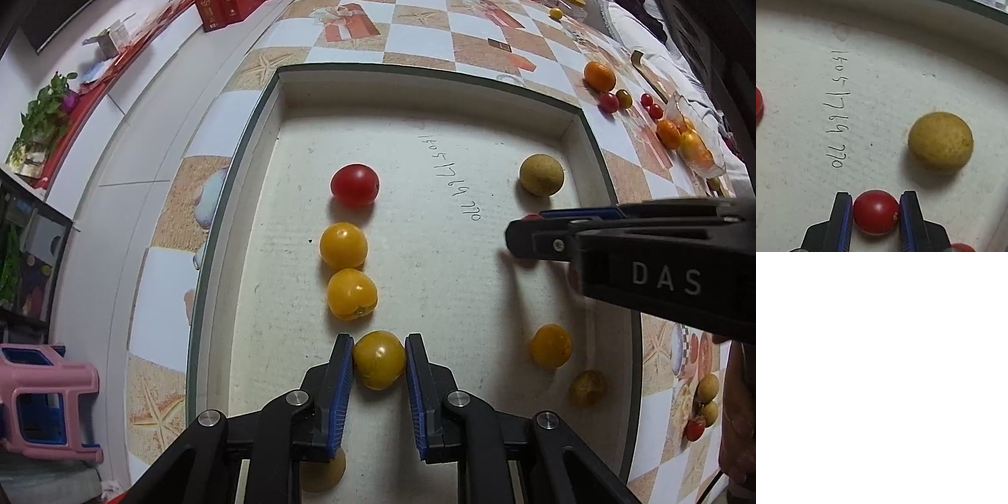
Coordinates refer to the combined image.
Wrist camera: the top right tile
width of the round tan fruit seen at (x=940, y=141), in cm? 2.7
Give the depth of the round tan fruit seen at (x=940, y=141) relative to the camera. Answer in cm. 10.7
